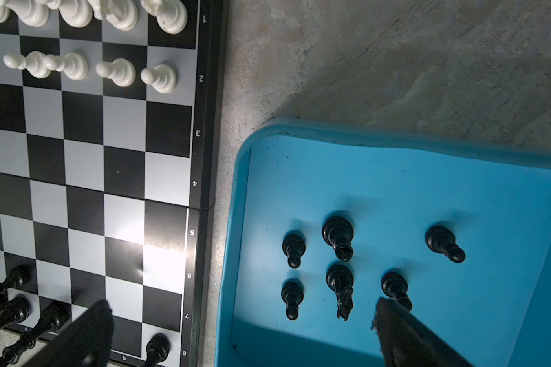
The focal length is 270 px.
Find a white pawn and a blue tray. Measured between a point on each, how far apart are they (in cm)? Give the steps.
White pawn: at (118, 71), depth: about 16.2 cm
Blue tray: at (516, 306), depth: about 16.6 cm
Difference in the image plane: about 28.3 cm
Depth difference = 16.6 - 16.2 = 0.4 cm
Distance = sqrt(difference in the image plane^2 + depth difference^2) = sqrt(28.3^2 + 0.4^2) = 28.3 cm
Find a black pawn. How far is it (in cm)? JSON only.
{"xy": [440, 238], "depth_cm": 16.0}
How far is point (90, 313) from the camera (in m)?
0.082
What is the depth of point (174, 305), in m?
0.199
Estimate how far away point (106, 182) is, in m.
0.189
